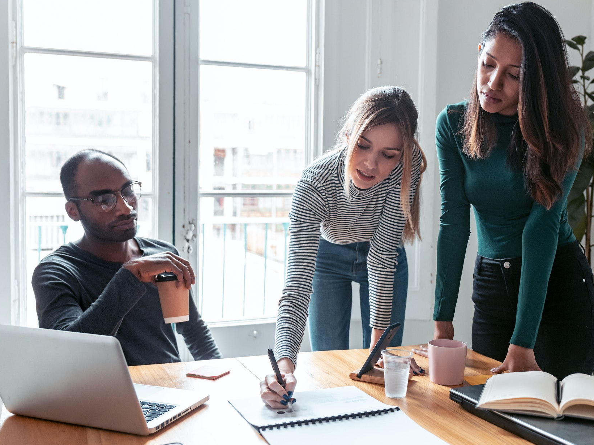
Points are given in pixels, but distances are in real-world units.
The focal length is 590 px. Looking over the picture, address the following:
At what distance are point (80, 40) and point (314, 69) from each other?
3.16ft

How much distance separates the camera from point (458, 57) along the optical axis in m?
2.85

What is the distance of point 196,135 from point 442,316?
1.39 meters

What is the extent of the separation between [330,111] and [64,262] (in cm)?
138

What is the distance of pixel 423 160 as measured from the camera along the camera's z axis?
170cm

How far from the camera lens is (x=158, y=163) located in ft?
7.96

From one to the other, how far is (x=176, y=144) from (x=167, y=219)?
1.02ft

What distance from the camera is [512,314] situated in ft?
5.00

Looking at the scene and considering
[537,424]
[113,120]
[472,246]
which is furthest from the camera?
[472,246]

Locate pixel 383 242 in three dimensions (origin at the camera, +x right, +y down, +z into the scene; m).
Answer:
(0.24, 0.05, 1.61)

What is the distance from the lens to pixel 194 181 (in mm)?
2473

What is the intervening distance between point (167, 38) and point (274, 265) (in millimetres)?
1083

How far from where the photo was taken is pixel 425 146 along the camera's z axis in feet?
9.04

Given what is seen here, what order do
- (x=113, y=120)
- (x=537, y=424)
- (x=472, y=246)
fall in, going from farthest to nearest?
1. (x=472, y=246)
2. (x=113, y=120)
3. (x=537, y=424)

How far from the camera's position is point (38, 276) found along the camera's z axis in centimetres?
159

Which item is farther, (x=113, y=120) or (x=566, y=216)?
(x=113, y=120)

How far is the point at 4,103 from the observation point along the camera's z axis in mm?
2155

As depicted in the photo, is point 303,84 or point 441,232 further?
point 303,84

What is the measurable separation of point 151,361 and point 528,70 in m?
1.26

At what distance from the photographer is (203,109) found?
8.17 feet

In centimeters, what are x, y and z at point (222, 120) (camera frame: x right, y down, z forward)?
(-32, -43, 253)

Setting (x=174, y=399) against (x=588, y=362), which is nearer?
(x=174, y=399)

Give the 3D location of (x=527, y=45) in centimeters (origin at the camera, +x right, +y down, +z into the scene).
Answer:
(54, -41, 134)
